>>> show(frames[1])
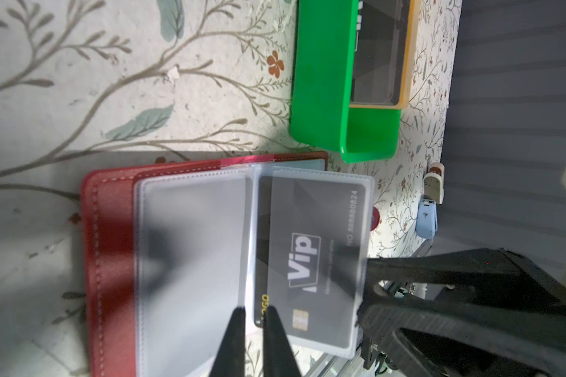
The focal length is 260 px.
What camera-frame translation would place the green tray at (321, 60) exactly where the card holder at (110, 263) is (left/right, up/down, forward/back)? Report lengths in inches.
3.4 inches to the left, 3.4 inches down, 2.0 inches back
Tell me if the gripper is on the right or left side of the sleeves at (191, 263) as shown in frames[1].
right
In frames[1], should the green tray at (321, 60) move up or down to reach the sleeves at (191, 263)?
down
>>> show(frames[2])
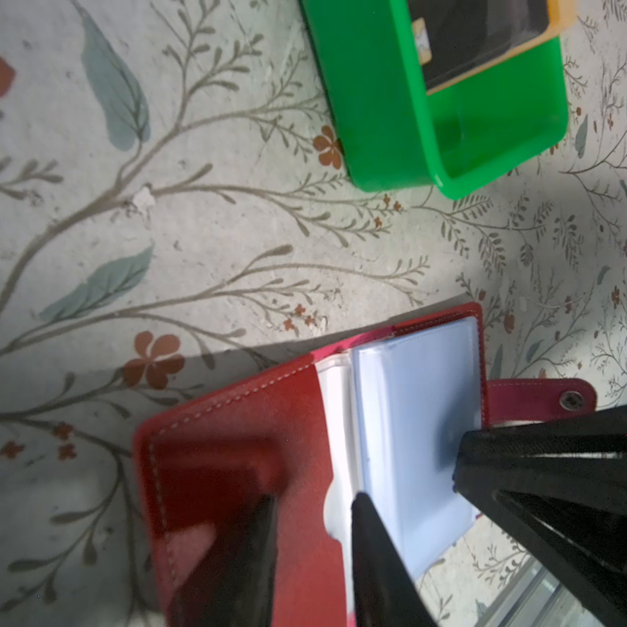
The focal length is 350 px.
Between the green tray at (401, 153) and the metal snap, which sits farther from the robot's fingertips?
the metal snap
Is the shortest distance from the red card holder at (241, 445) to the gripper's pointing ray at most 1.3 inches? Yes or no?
yes
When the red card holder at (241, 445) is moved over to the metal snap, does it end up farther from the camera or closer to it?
farther
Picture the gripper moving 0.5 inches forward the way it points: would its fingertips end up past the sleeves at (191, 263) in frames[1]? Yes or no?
no
